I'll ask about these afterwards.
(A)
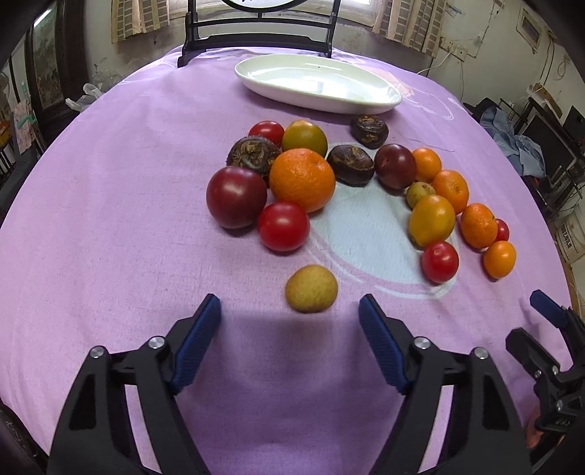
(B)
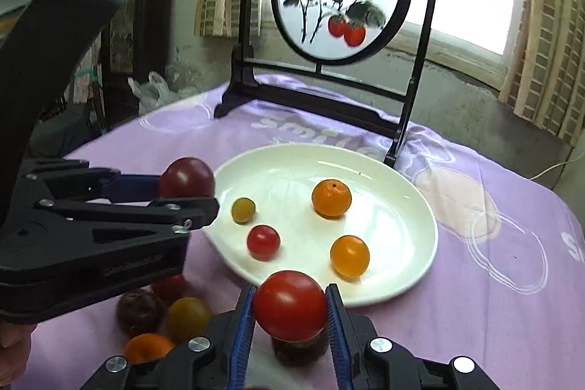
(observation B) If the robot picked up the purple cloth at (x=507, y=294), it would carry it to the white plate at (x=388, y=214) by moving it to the left in the frame.
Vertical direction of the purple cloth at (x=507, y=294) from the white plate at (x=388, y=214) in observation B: down
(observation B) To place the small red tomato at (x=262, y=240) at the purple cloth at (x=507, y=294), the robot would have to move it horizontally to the right in the image.
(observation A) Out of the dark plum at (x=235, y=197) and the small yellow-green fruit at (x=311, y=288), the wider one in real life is the dark plum.
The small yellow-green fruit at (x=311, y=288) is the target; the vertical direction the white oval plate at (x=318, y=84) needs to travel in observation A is down.
